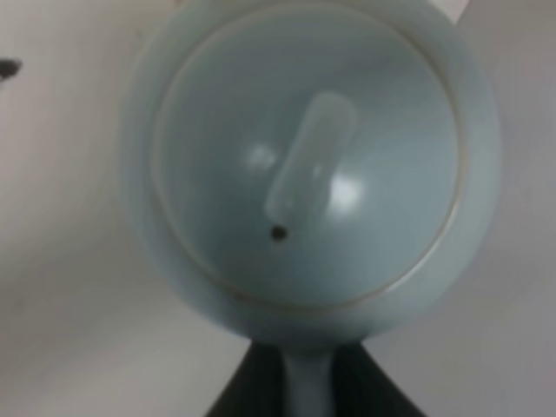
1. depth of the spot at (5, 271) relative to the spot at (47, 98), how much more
0.026 m
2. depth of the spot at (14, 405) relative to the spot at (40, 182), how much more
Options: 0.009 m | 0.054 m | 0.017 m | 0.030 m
0.054 m
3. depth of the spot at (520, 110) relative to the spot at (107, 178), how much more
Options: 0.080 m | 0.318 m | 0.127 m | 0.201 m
0.080 m
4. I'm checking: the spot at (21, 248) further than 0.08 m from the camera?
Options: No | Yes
Yes
